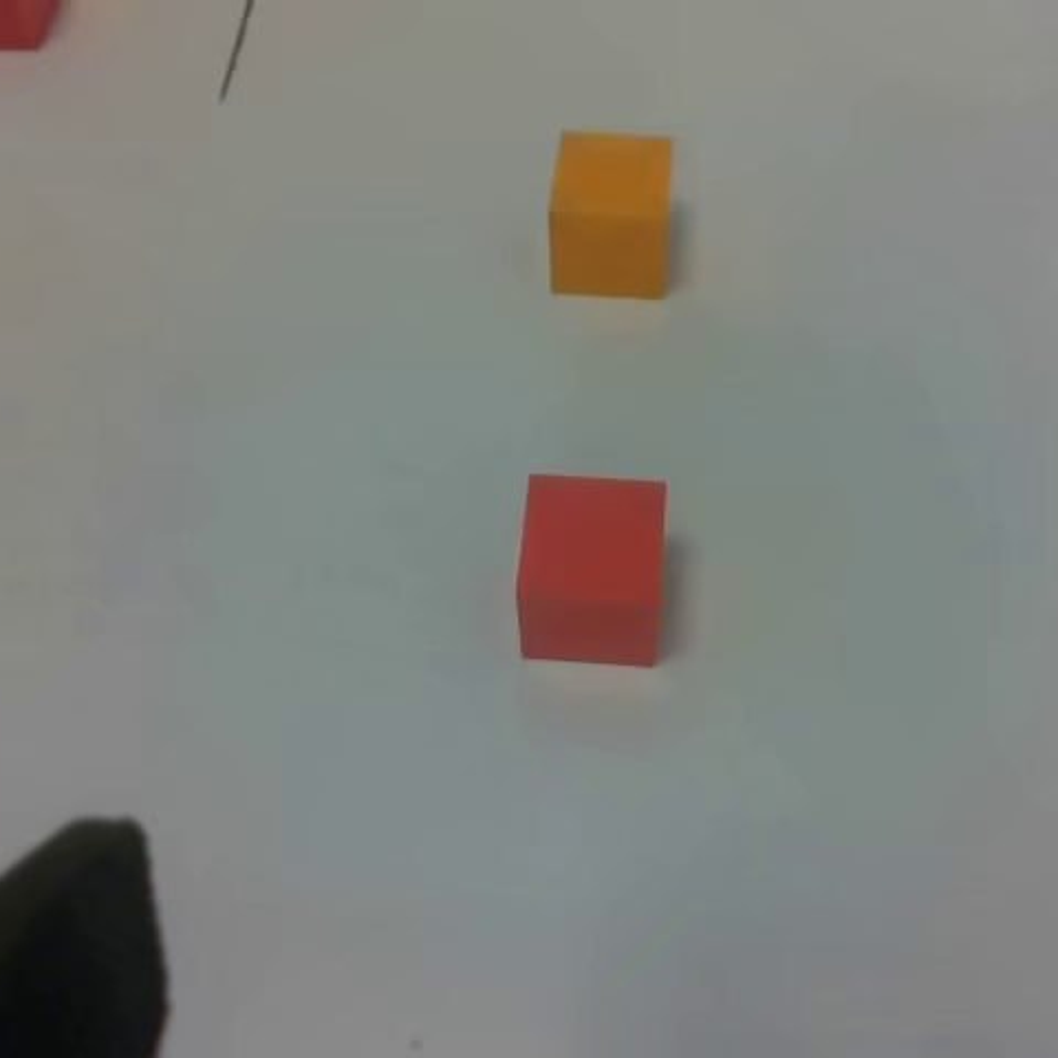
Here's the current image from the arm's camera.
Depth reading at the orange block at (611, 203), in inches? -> 17.8
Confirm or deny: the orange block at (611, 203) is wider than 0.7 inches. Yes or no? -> yes
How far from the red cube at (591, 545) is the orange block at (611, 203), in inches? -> 5.5
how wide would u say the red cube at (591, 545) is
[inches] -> 1.5
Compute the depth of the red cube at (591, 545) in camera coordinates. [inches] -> 14.6
